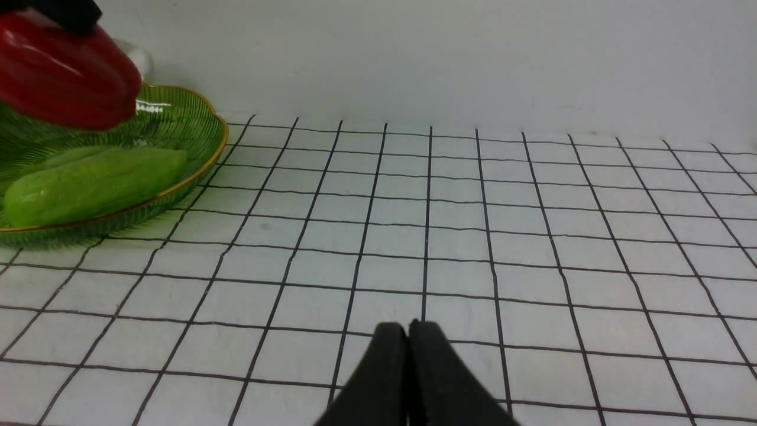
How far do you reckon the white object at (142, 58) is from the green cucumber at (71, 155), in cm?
Around 11.7 cm.
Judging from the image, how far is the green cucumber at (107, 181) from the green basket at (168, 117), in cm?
I'd say 14.3 cm.
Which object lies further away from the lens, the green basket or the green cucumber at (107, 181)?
Probably the green basket.
